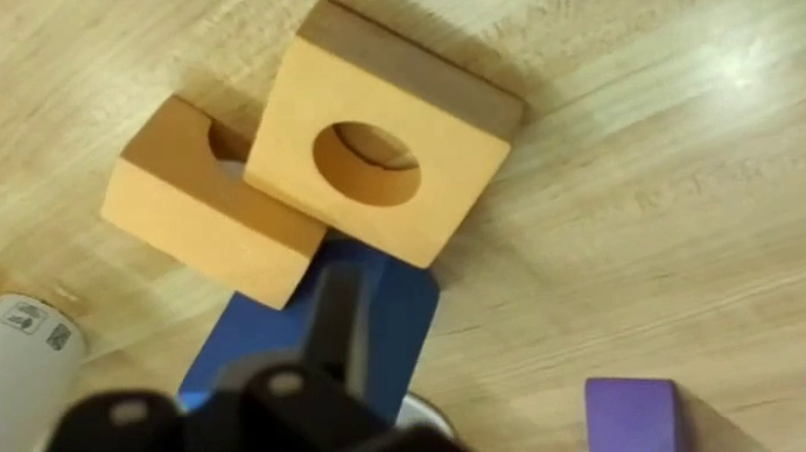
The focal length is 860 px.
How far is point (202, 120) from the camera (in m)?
0.318
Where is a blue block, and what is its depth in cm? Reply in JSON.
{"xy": [401, 302], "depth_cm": 32.7}
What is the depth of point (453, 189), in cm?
28.1
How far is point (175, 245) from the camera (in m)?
0.317
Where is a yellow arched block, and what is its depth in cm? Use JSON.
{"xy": [211, 209], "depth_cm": 29.8}
